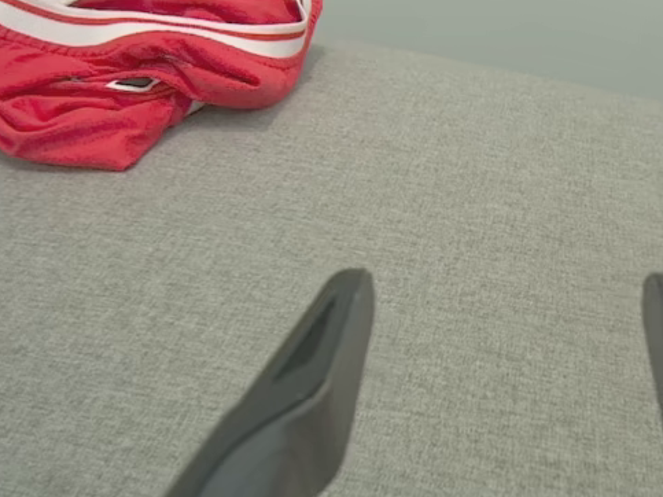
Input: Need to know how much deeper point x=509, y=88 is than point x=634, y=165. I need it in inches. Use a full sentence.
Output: Seen from the camera, point x=509, y=88 lies further off than point x=634, y=165 by about 3.1 inches.
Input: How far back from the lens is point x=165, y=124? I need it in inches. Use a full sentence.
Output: Looking through the camera, point x=165, y=124 is about 12.8 inches away.
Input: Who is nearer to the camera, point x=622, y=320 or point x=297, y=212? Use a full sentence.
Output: In the depth comparison of point x=622, y=320 and point x=297, y=212, the closer one is point x=622, y=320.
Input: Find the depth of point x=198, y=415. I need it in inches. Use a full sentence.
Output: Point x=198, y=415 is at a depth of 8.1 inches.
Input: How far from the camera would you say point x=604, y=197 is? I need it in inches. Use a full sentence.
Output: The scene depth at point x=604, y=197 is 11.2 inches.
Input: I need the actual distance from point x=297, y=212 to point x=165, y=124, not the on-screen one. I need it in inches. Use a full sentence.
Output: A string stretched from point x=297, y=212 to point x=165, y=124 would measure 3.4 inches.
